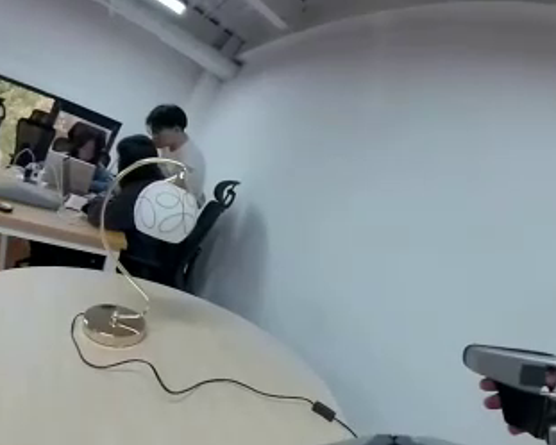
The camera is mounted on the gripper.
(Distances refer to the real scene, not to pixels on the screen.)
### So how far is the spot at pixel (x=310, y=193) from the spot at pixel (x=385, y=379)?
~103.0 centimeters.

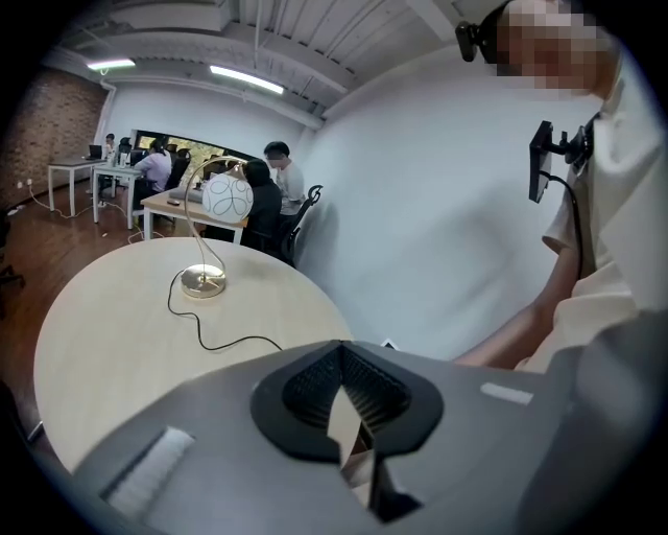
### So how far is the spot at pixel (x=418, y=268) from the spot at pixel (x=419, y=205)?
~33.2 centimeters.

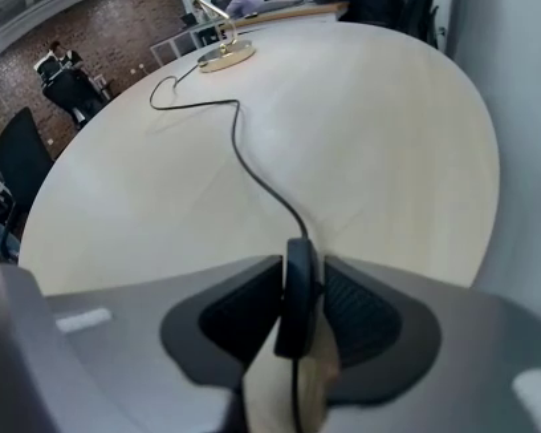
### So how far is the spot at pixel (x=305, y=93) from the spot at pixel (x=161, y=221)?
~22.9 centimeters.

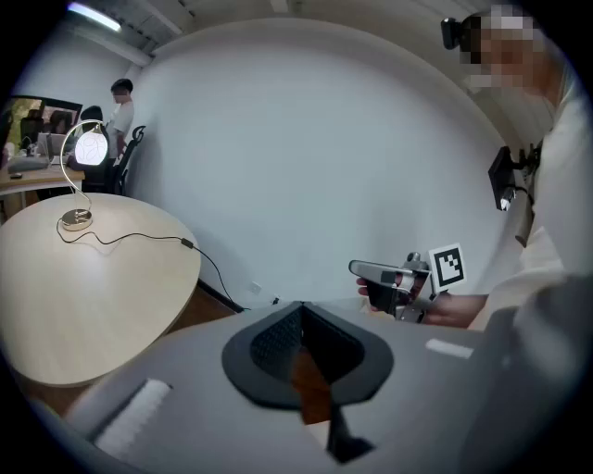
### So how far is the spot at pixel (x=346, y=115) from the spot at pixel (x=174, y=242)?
~115.8 centimeters.

